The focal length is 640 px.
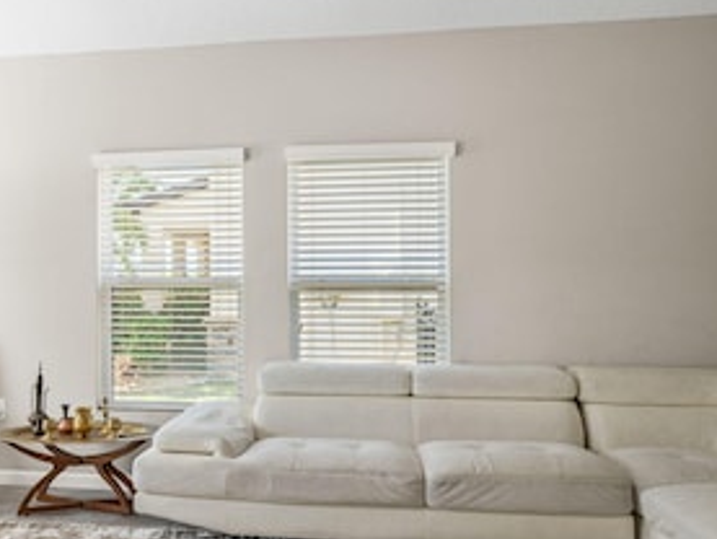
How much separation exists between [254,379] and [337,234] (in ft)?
3.46

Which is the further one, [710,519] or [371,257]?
[371,257]

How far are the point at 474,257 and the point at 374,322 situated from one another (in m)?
0.72

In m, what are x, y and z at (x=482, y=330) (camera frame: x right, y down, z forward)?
(0.71, 0.38, 4.00)

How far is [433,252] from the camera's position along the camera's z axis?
159 inches

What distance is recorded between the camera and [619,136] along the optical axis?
13.3ft

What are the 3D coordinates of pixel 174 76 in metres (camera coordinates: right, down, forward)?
(-1.21, -1.23, 4.05)

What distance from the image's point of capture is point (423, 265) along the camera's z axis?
4.04 meters

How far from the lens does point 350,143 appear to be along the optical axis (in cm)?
402

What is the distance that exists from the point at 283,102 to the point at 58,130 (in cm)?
149

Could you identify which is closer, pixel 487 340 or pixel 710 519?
pixel 710 519

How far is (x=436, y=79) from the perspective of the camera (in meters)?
4.08

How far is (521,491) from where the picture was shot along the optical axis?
283cm

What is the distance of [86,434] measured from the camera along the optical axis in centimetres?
334

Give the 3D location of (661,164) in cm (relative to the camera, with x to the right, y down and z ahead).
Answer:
(170, -59, 405)

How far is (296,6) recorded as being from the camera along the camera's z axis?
3.78 m

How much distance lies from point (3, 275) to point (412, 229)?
268 cm

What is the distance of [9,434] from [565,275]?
3350 millimetres

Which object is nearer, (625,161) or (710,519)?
(710,519)

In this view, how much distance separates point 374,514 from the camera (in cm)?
287

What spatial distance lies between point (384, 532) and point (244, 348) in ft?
5.15
